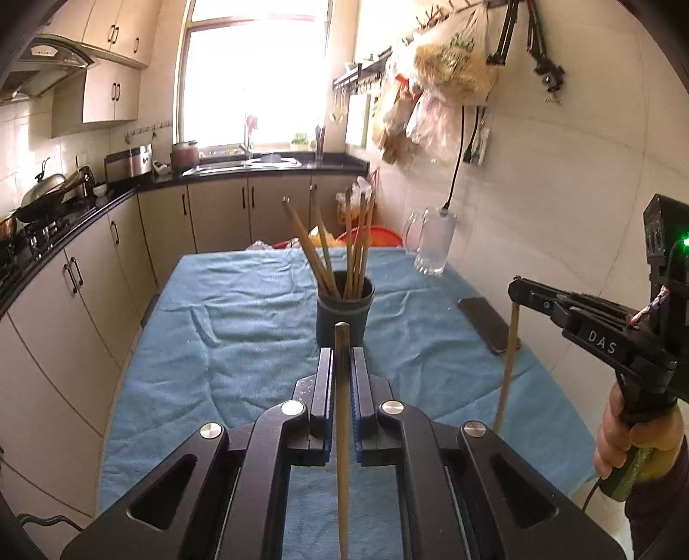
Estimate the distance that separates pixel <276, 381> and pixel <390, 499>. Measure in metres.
about 0.21 m

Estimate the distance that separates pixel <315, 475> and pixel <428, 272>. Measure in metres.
about 0.53 m

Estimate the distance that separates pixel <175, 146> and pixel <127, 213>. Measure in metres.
about 0.61 m

